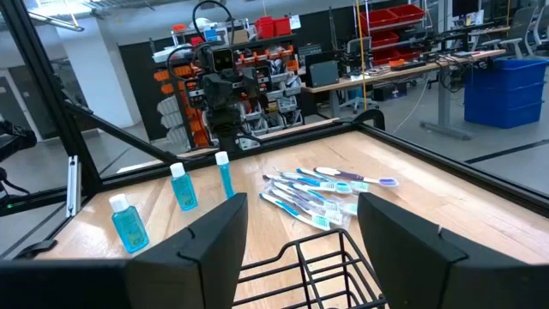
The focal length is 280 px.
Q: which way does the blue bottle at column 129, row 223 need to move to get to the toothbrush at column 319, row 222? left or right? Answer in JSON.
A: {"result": "right"}
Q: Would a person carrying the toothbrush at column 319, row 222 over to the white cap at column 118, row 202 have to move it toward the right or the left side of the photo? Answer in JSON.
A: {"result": "left"}
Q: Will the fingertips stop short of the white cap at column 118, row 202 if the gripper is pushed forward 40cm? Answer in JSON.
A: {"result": false}
